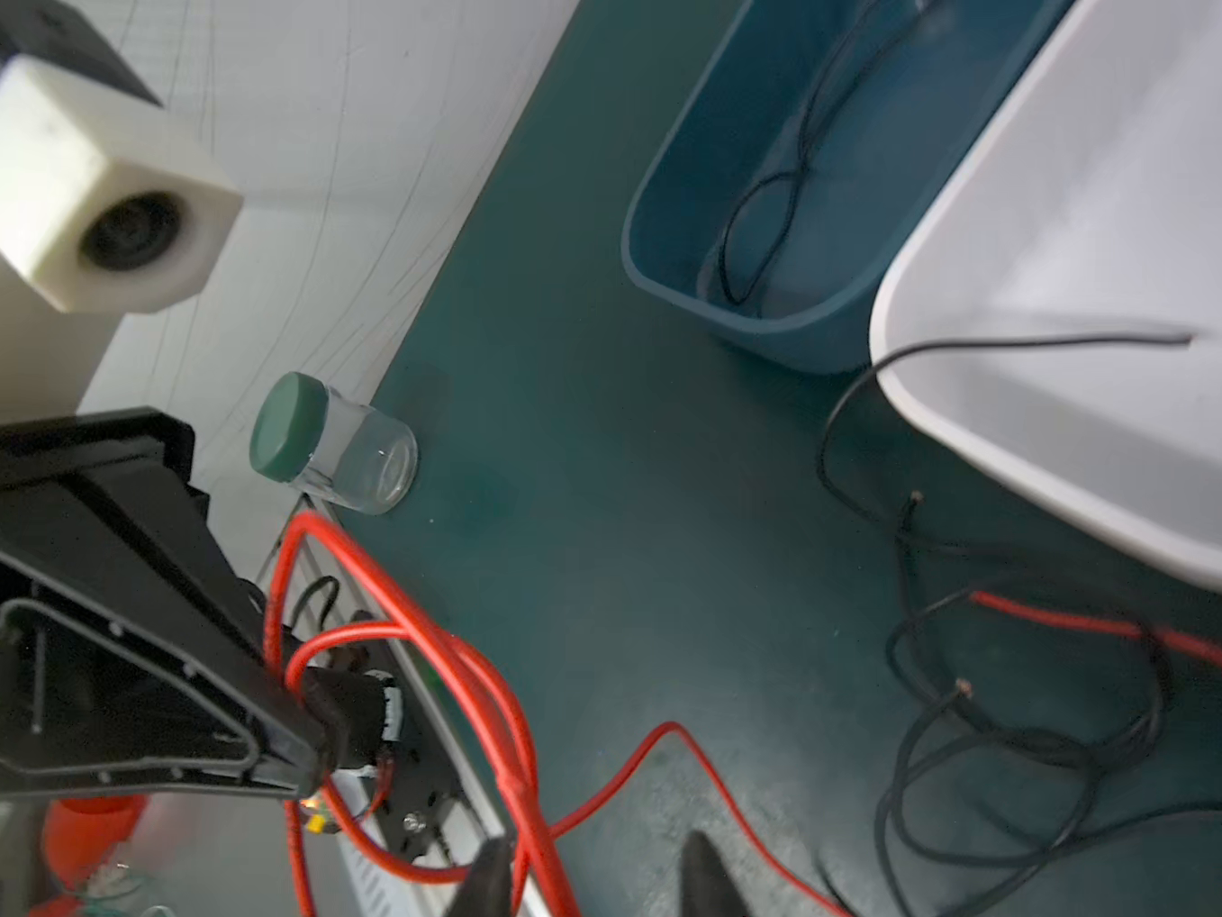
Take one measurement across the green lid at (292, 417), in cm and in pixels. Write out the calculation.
Actual size ≈ 7.9 cm
Edges: (266, 475), (312, 377)
Size in pixels = √((312 − 266)² + (475 − 377)²) = 108 px
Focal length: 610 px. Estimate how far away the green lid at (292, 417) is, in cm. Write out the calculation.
Depth = focal length × actual size ÷ size in pixels = 610 × 7.9 ÷ 108 = 44.6 cm
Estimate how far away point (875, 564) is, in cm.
26.5
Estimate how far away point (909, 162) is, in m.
0.306
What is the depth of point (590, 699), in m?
0.343
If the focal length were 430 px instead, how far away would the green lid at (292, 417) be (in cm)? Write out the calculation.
Depth = focal length × actual size ÷ size in pixels = 430 × 7.9 ÷ 108 = 31.5 cm
